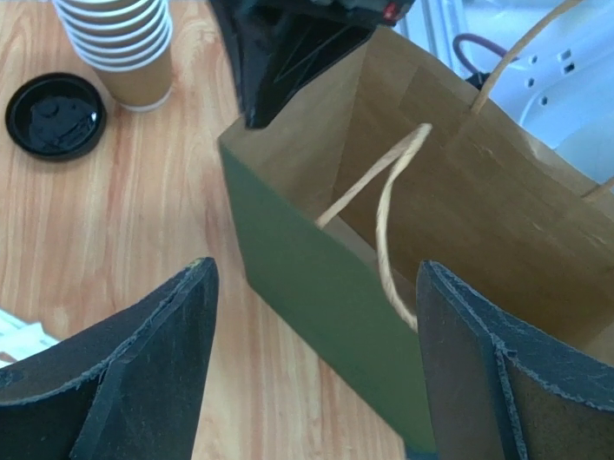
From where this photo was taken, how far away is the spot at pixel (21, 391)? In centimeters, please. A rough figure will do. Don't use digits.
seven centimetres
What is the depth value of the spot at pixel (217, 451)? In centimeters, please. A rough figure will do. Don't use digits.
forty-eight centimetres
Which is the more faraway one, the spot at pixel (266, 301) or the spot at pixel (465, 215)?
the spot at pixel (266, 301)
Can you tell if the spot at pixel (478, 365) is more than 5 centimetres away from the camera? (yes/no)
yes
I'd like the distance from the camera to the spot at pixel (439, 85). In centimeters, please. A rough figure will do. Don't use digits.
thirty-three centimetres
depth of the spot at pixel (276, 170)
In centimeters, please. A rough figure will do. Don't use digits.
thirty-six centimetres
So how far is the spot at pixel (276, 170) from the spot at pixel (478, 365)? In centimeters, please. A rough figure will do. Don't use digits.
twenty-eight centimetres
